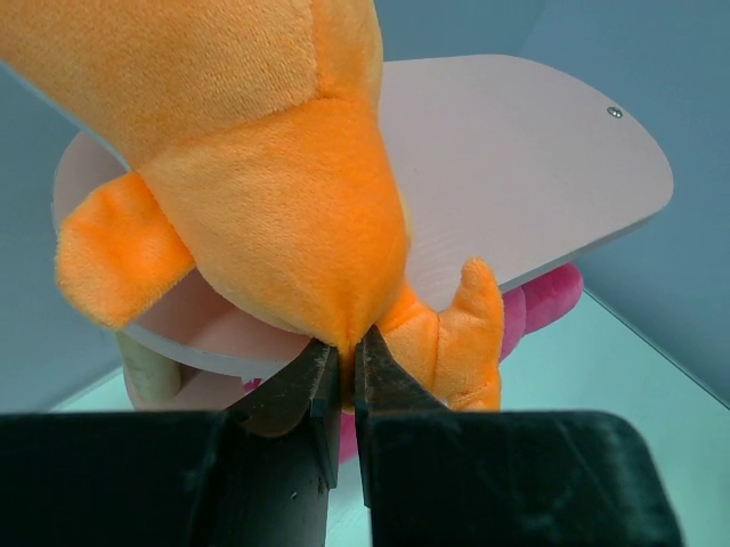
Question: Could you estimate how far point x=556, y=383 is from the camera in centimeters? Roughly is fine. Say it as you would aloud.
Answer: Sixty-three centimetres

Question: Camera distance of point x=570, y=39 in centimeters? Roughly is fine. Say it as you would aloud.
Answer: Sixty-three centimetres

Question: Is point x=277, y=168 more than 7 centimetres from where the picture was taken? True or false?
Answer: True

